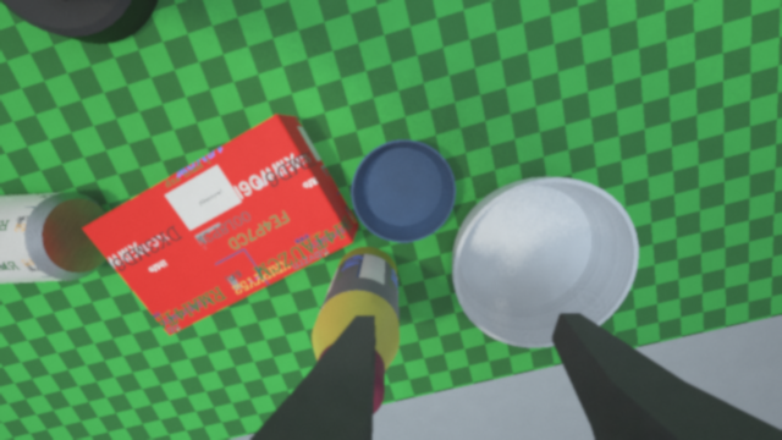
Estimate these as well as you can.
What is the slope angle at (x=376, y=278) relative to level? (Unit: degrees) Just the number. 90
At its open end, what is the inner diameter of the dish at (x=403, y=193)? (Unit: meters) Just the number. 0.060
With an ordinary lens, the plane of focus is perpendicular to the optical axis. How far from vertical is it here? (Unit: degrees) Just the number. 75
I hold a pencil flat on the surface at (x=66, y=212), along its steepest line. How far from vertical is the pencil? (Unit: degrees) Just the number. 0
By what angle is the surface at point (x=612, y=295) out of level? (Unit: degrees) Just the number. 84
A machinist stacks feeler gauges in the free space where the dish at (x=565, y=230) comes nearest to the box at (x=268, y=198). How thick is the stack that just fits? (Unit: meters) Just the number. 0.061
